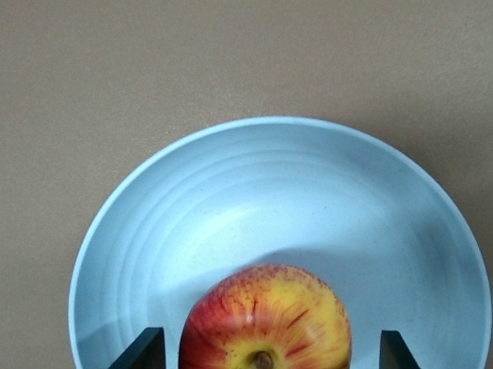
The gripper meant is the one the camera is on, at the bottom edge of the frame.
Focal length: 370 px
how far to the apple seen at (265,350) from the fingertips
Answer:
29 millimeters.
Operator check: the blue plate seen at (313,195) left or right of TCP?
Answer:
Right.
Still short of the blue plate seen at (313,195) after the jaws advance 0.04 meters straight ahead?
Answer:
No.
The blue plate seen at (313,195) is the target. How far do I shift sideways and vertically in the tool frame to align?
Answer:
Right: 19 millimeters, up: 70 millimeters.
